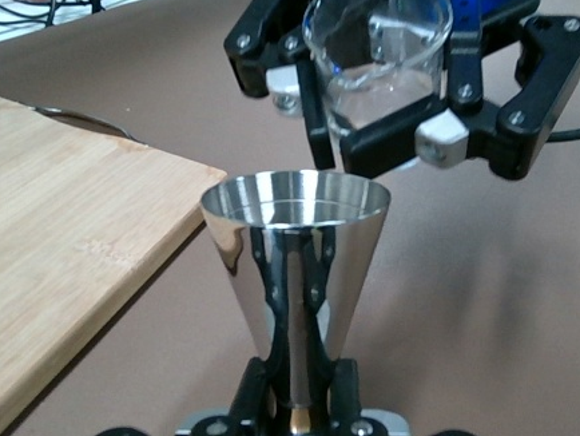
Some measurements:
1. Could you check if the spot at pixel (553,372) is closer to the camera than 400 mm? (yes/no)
yes
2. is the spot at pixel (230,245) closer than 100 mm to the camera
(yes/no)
no
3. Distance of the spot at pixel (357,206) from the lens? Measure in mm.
149 mm
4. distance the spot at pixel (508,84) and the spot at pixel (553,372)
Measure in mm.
383 mm
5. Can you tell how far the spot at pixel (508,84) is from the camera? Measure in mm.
544 mm
